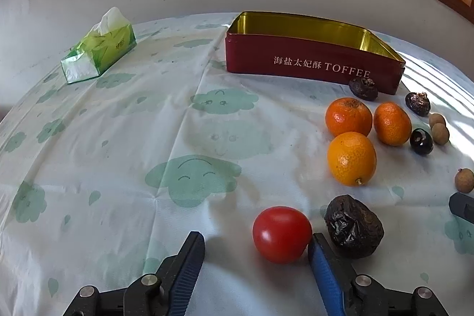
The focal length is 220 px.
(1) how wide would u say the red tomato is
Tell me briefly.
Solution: Somewhere near 2.9 cm.
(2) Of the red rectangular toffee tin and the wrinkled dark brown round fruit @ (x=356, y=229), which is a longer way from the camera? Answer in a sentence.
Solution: The red rectangular toffee tin is the farther one.
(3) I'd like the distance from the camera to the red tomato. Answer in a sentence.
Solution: The camera is 10.5 cm from the red tomato.
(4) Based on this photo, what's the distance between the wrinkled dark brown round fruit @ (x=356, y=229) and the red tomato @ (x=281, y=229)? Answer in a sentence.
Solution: They're about 3.8 cm apart.
